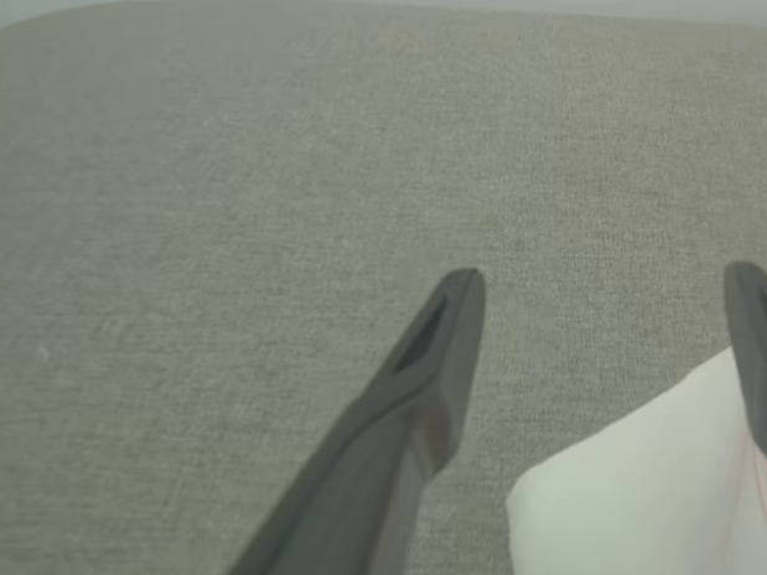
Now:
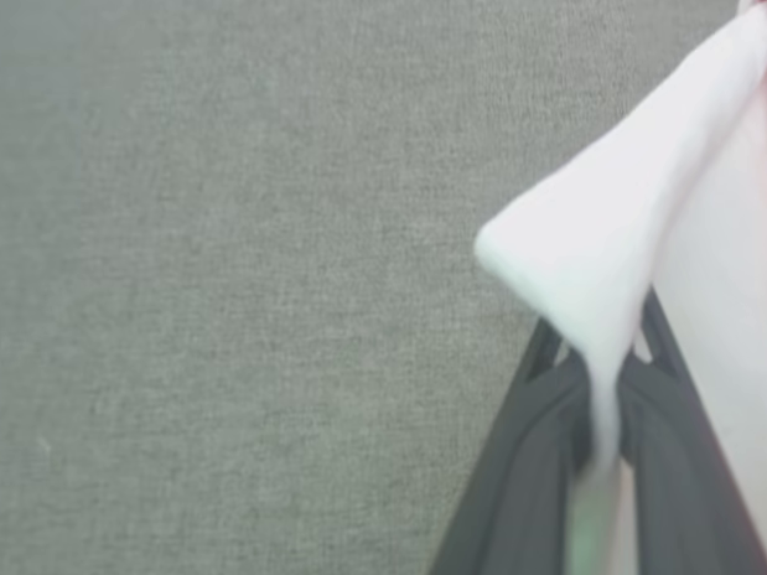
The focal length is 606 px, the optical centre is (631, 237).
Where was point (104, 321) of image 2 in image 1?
[134, 261]
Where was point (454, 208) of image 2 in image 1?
[464, 205]
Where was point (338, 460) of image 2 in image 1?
[317, 387]
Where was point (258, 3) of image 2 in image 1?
[329, 65]
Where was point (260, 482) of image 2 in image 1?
[237, 399]
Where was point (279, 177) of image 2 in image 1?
[318, 173]
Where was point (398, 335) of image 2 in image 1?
[396, 292]
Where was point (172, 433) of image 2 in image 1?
[167, 352]
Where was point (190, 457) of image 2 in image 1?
[177, 373]
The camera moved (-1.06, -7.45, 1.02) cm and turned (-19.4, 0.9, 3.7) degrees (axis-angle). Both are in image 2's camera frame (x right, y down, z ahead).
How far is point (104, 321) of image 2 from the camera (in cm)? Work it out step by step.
Same point in image 1: (134, 261)
Lens distortion: too large to triangulate
Depth ≈ 18.3 cm
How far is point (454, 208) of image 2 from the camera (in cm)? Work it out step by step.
Same point in image 1: (464, 205)
Lens distortion: small
Corrected for the turn = (464, 205) rotated by (19.4, -0.9, -3.7) degrees = (431, -1)
Disparity in y = -1 - 208 = -209 px
Pixels from centre = -1 - 237 = -238 px
Depth = (focal length × move down - pixels from centre × move ahead) / disparity = (606 × (-7.45) - (-238) × 1.02) / (-209) = (-4514.7 - (-242.76)) / (-209) = -4271.94 / (-209) = 20.4 cm
